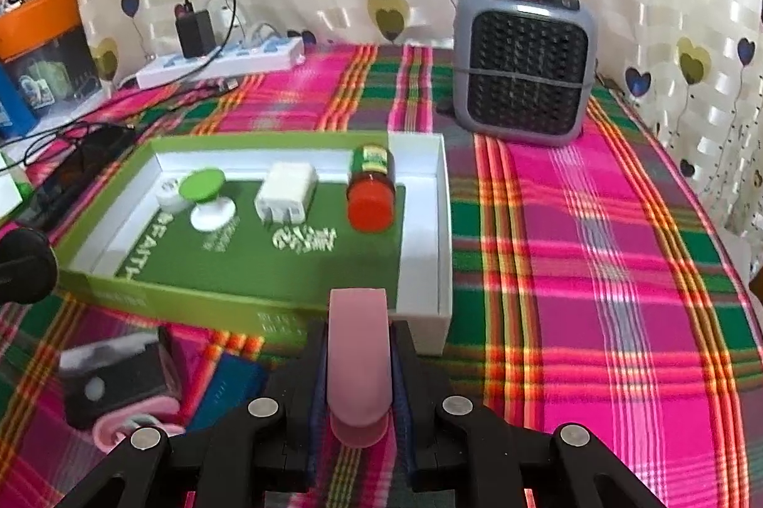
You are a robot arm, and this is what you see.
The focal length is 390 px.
(1) Let's figure out how wide the white charger plug is. In centimeters, please.
Solution: It measures about 3.6 cm.
(2) hey which is further back, the white charger plug or the blue block
Solution: The white charger plug is further away.
(3) How far into the scene is the grey heater, counting from the camera in centimeters?
Solution: Roughly 26.1 cm from the viewpoint.
(4) Say the depth of the red-capped jar. In centimeters, please.
Solution: Its depth is about 22.4 cm.
